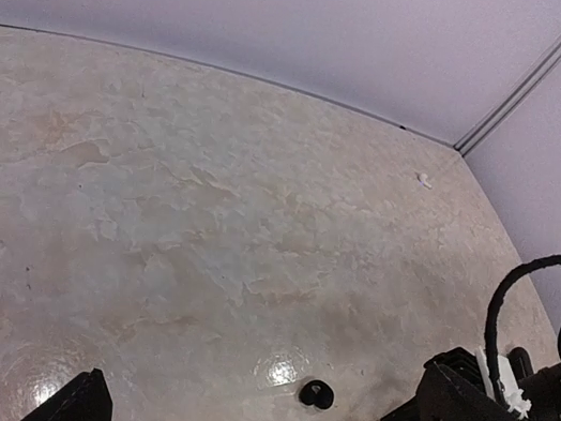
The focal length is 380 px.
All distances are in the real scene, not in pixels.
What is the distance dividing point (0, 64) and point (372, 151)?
511mm

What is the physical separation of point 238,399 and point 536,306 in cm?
62.6

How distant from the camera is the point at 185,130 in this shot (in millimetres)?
378

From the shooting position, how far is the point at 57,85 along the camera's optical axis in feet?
1.054

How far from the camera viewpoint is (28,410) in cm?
16.4

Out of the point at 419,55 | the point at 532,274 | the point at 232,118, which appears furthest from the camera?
the point at 532,274

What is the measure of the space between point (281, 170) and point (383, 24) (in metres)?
0.317

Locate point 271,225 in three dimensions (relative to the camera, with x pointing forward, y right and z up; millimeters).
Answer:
(359, -9, -14)

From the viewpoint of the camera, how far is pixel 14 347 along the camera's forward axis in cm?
18.1

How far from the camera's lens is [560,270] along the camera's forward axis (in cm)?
65.3

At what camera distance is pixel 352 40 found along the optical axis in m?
0.544

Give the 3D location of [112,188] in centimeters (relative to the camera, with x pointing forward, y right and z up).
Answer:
(29.0, -13.7, 1.8)

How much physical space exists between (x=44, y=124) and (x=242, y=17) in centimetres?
30.3

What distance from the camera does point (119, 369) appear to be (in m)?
0.211

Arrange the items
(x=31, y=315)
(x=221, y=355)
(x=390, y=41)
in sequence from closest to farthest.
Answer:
(x=31, y=315)
(x=221, y=355)
(x=390, y=41)

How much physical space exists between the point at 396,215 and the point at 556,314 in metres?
0.508

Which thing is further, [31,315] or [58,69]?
[58,69]

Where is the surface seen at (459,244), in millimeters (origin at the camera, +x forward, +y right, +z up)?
(545, 280, -53)

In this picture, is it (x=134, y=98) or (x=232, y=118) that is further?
(x=232, y=118)

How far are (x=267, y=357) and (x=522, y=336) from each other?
47.0cm

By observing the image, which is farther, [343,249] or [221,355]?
[343,249]

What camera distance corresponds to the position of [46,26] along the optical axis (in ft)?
1.233

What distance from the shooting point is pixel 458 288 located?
47.0 cm
